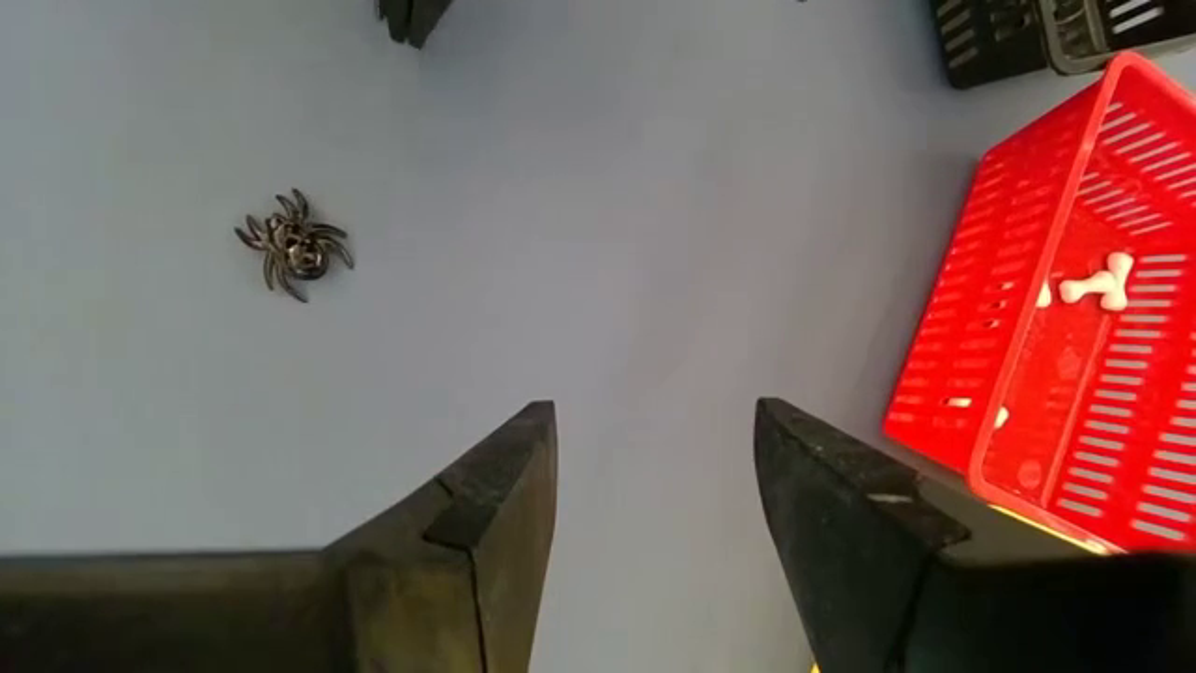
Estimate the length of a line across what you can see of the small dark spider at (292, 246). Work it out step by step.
True size ≈ 2.2 cm
Opposite edges: (263, 268), (324, 224)
Apparent size = √((324 − 263)² + (268 − 224)²) = 75 px
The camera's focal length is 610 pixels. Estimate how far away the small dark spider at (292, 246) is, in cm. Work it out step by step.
Distance = focal length × true size / apparent size = 610 × 2.2 / 75 = 17.9 cm
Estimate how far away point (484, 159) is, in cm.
20.2
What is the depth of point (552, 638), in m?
0.203
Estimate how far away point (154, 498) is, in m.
0.176
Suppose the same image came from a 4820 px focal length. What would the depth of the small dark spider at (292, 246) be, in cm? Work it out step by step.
Distance = focal length × true size / apparent size = 4820 × 2.2 / 75 = 141.4 cm
